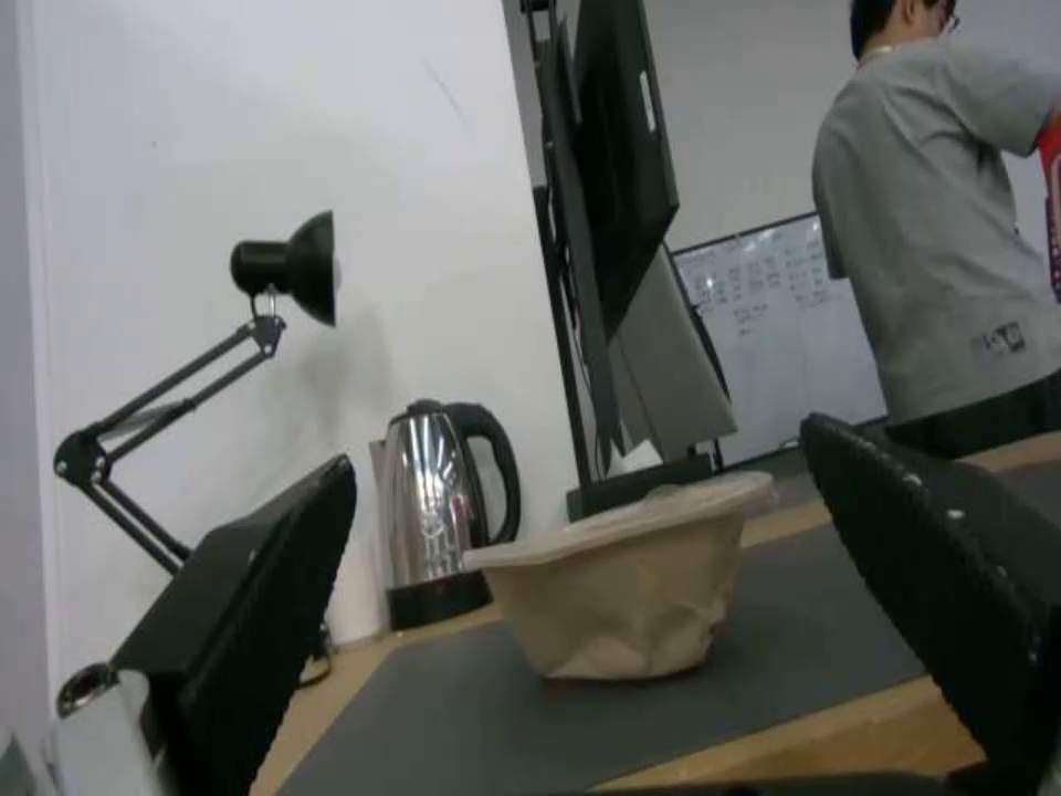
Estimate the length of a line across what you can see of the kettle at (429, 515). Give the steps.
True size: about 20.0 cm
Endpoints: (380, 515), (520, 515)
Size in the image = 520 - 380 = 140 px
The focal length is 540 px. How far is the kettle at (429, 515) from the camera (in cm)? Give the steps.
Depth = focal length * true size / size in the image = 540 * 20.0 / 140 = 77.1 cm
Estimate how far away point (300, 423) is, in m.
0.884
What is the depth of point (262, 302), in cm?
89.7
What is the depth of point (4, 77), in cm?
90.4
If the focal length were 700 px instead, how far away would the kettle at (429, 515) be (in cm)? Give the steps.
Depth = focal length * true size / size in the image = 700 * 20.0 / 140 = 100.0 cm
